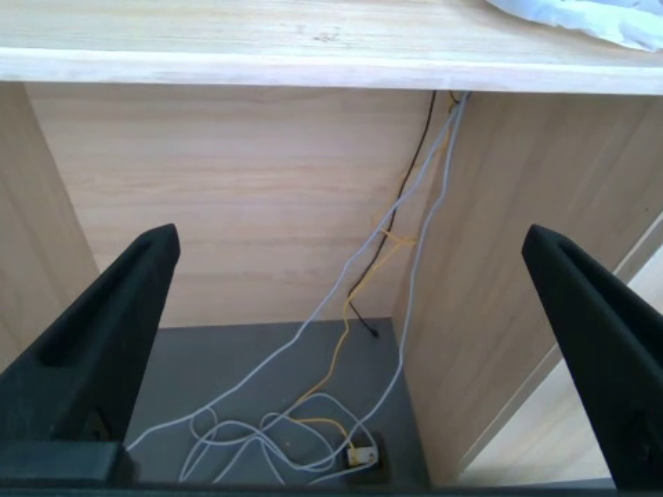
Next, the distance between pixel (x=323, y=460) and pixel (x=561, y=164).
(A) 0.210 m (B) 0.107 m (C) 0.411 m (D) 0.804 m

D

Tell me the distance between pixel (x=4, y=160) and pixel (x=167, y=210).
(A) 0.201 m (B) 0.297 m

B

Range to pixel (x=167, y=210)?
(A) 0.583 m (B) 0.375 m (C) 0.906 m

C

Please identify which of pixel (x=445, y=104) and pixel (x=323, y=460) is nearest the camera.
(A) pixel (x=445, y=104) (B) pixel (x=323, y=460)

A

